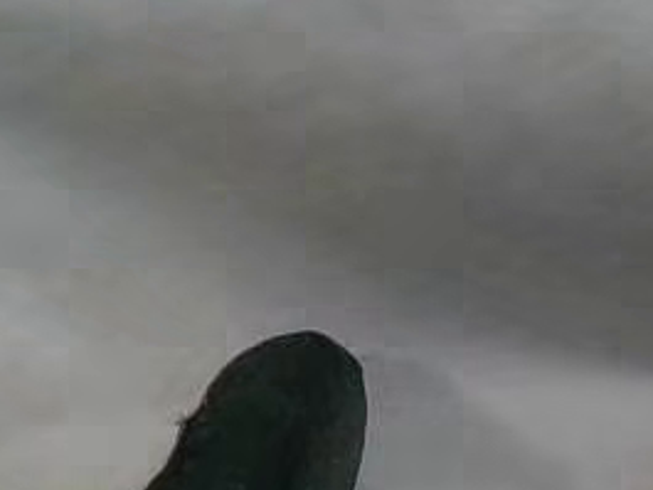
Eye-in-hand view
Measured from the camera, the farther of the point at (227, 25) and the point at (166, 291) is the point at (166, 291).
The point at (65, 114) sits 0.12 m from the camera.
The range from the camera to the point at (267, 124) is 0.11 m.
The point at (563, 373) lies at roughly 0.11 m from the camera.
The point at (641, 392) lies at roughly 0.11 m from the camera.
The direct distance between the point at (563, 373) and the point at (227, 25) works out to 0.05 m.
